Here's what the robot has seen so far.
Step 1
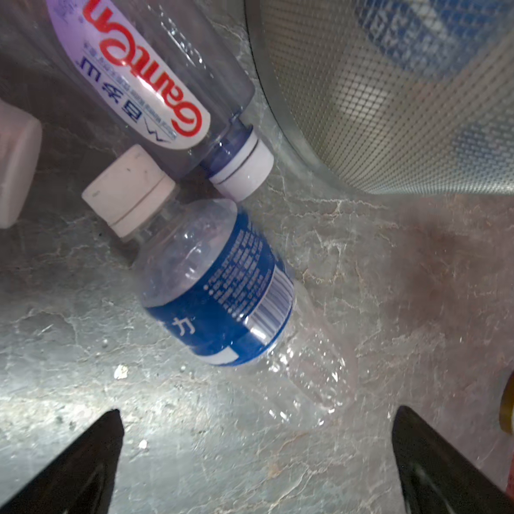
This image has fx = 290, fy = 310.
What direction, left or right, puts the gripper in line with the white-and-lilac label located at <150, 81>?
left
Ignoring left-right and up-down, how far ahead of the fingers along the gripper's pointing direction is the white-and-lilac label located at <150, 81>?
5.7 centimeters
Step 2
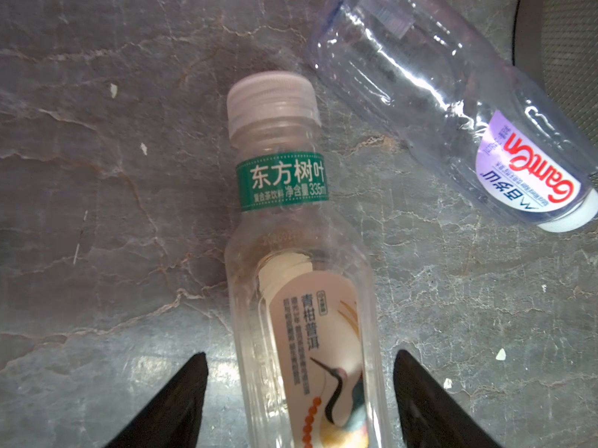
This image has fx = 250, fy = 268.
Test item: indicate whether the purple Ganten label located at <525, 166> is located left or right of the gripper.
right
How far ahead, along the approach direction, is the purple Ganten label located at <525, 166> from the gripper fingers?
5.5 centimeters
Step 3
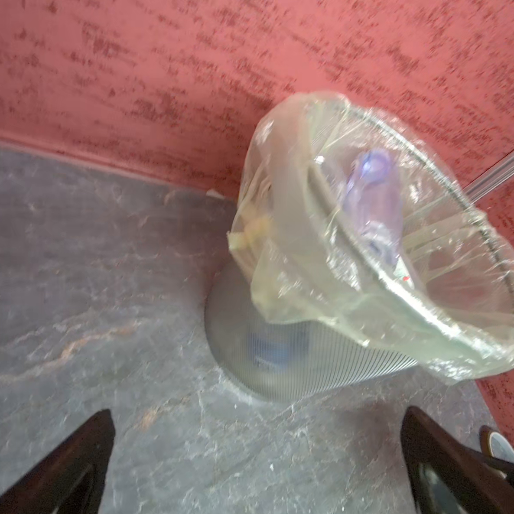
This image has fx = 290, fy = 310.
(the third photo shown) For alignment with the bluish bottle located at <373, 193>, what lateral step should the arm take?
right 12.9 centimeters
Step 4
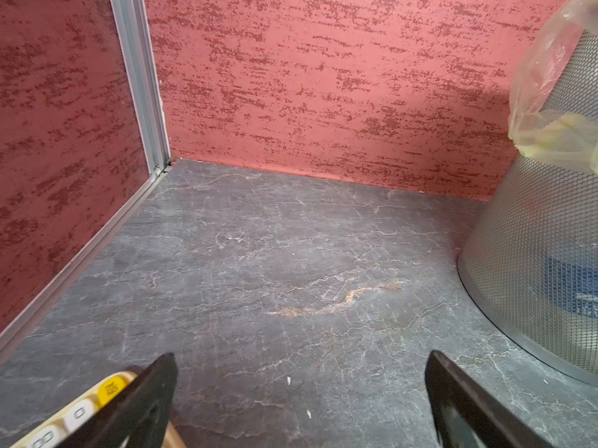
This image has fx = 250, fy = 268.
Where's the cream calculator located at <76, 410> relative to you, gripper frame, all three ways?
left 14.8 centimeters, down 9.2 centimeters and forward 3.7 centimeters
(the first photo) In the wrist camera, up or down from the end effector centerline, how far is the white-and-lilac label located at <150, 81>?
up 9.4 centimeters
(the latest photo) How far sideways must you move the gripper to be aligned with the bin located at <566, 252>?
right 25.0 centimeters
